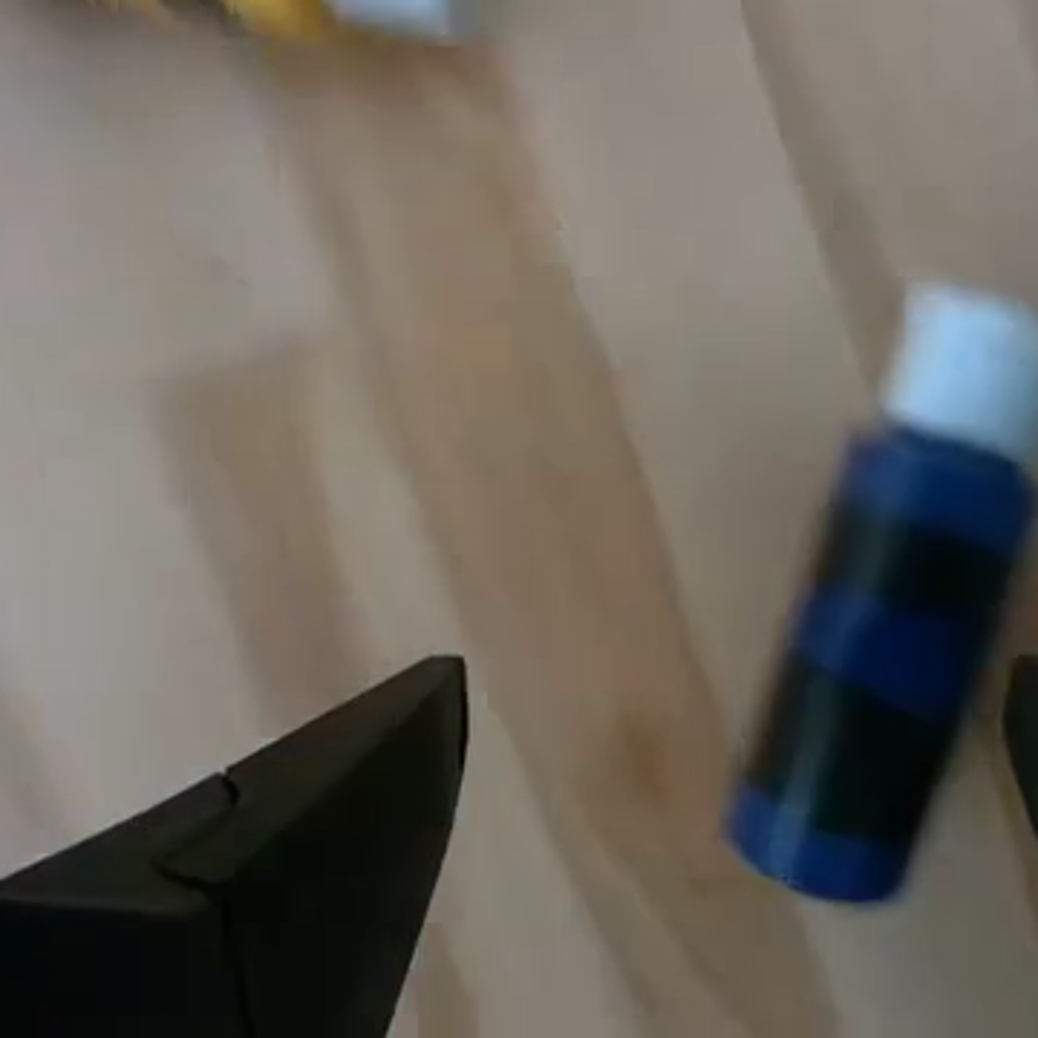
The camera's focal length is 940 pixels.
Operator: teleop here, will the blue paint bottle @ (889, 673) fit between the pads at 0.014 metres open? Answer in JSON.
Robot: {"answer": false}
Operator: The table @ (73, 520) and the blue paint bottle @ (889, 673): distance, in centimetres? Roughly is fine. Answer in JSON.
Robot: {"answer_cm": 16}
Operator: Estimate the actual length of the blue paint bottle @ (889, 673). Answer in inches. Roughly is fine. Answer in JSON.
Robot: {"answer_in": 4}
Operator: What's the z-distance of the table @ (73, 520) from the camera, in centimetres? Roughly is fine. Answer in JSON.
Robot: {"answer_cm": 19}
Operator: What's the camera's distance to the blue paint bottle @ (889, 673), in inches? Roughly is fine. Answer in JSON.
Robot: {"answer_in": 6}
